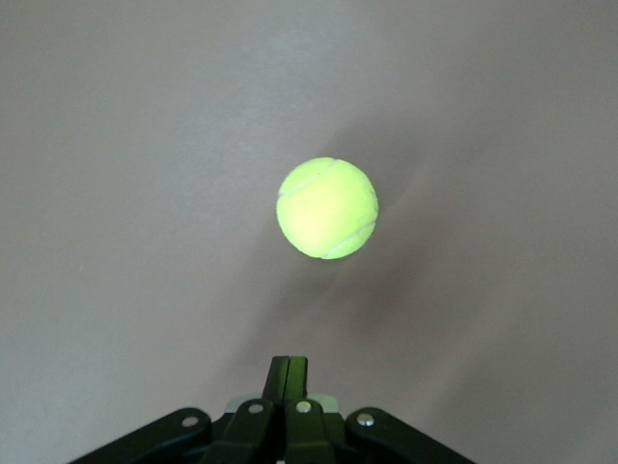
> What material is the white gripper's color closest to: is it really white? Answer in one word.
Black
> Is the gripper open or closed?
The gripper is closed.
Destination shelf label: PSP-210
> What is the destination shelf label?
The destination shelf label is PSP-210.
> So how far is pixel <603, 157> from the ball at <326, 208> in centimetres? Just the number.
21.2
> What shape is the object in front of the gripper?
It is round, like a sphere.
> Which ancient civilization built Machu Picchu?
The Inca civilization built Machu Picchu.
> depth from camera for the ball at <326, 208>
Use centimetres. Just the number.
22.5
> Order pixel <552, 371> and pixel <323, 444> by distance to the camera: which is closest?
pixel <323, 444>
> How far from the camera would you say pixel <281, 29> is in centimetres? Just the number.
25.5
